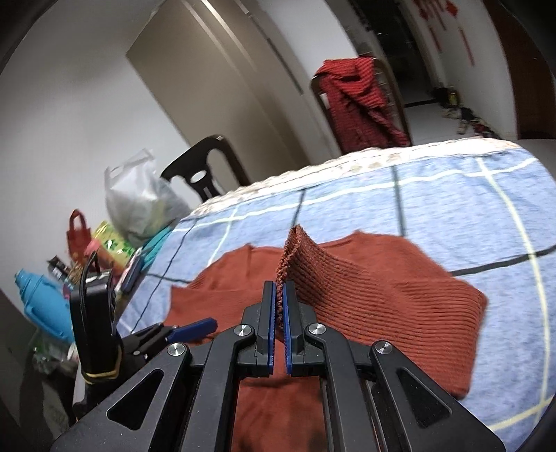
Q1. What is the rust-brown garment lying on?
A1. A table with a plaid cover

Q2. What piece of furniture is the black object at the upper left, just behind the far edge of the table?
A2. A chair

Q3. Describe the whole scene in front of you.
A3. A rust-brown garment is spread out on a table with a blue and white plaid cover, with your black gripper reaching over it. Various items, including a clear plastic bag, are gathered at the left edge of the table. Behind the table are chairs, one of them with a red and dark patterned cloth draped over it.

Q4. depth of the point at <428, 238>
A4. Around 190 mm.

Q5. Depth estimate for the sweater at <382, 296>, please.
A5. Around 151 mm.

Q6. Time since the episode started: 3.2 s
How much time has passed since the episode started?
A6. 3.2 s

Q7. Checking: how far is the point at <177, 284> from my camera right now?
A7. Around 384 mm.

